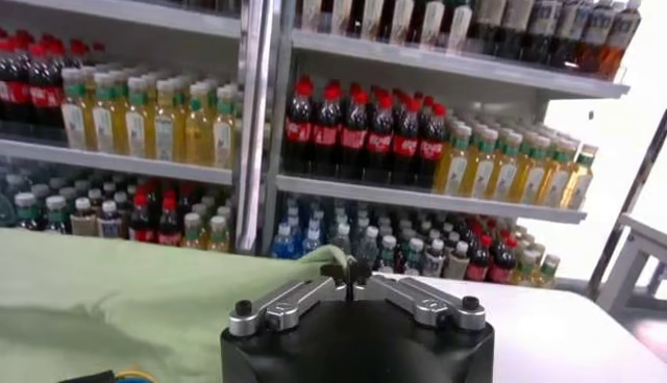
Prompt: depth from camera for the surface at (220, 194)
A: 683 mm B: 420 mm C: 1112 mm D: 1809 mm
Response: C

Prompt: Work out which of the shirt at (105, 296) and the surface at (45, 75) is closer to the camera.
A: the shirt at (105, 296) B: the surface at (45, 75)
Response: A

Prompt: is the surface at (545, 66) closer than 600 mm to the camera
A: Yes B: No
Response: B

